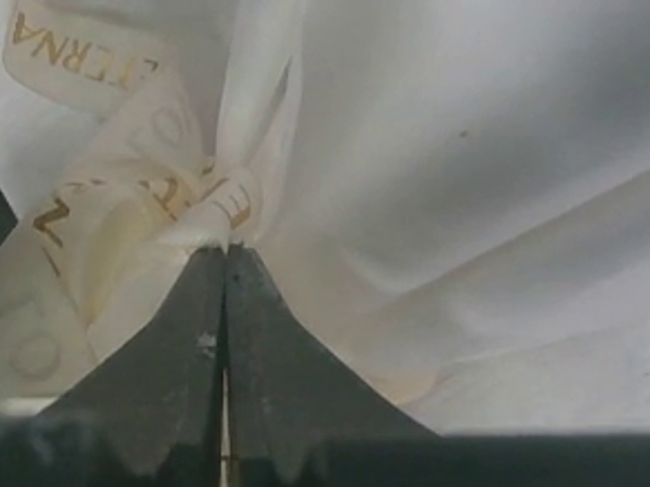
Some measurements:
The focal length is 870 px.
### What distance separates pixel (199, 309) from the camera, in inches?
I'd estimate 4.5 in.

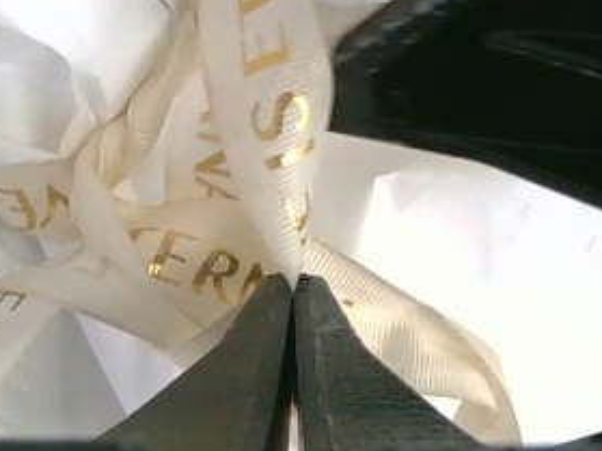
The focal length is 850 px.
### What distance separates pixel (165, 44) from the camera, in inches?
I'd estimate 5.9 in.

